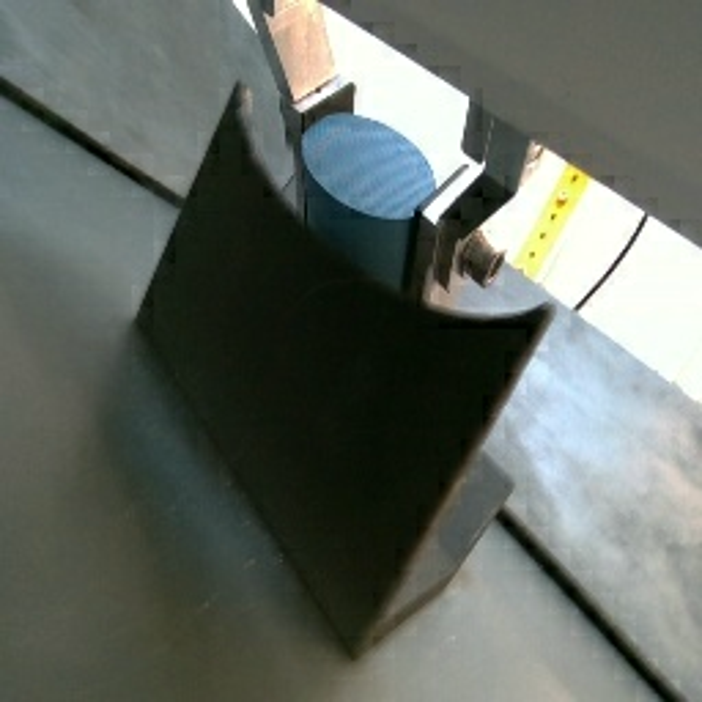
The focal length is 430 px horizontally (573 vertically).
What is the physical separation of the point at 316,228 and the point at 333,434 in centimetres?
4.4

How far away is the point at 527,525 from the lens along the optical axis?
0.950 ft

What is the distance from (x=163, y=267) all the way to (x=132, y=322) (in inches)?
0.73

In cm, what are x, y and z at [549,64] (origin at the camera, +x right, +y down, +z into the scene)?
(3.0, -3.2, 6.2)

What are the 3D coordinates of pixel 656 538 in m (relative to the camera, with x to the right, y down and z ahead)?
(0.212, 0.094, 0.288)

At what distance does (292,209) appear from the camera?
128 millimetres

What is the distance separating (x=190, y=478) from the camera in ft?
0.364

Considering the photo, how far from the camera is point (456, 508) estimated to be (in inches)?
6.91

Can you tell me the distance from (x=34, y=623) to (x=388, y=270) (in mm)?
93

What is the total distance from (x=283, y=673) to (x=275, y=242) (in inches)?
3.37

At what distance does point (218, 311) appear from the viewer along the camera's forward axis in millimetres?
139

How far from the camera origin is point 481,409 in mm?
94

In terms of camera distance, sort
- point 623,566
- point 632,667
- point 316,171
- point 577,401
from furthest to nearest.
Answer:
point 577,401 > point 623,566 > point 632,667 > point 316,171

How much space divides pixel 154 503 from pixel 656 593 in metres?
0.308

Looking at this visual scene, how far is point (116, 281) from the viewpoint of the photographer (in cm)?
17.3

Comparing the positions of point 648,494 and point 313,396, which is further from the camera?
point 648,494

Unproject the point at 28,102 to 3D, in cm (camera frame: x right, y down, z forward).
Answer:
(-20.6, -12.4, 27.9)

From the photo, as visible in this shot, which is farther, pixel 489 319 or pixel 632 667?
pixel 632 667

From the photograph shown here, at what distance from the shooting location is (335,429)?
11.1 centimetres

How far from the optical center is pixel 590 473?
0.313m

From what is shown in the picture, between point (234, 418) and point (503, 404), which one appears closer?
point (503, 404)

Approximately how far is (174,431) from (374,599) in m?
0.065

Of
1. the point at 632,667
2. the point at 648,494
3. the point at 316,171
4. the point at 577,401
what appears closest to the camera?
the point at 316,171
